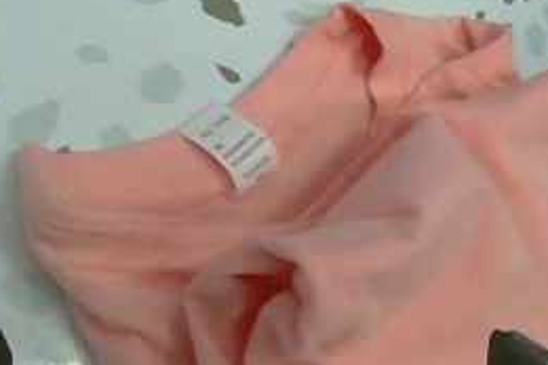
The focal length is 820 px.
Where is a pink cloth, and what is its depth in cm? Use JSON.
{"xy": [287, 332], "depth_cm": 23.2}
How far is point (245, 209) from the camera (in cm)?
30.0
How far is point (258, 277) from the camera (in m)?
0.24
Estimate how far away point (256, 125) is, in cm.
31.3
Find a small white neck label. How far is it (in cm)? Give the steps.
Location: (222, 131)
Edge pixels: (202, 113), (265, 175)
Apparent size = √((265 - 202)² + (175 - 113)²) = 88 px
True size ≈ 3.3 cm
Depth = focal length × true size / apparent size = 820 × 3.3 / 88 = 30.8 cm
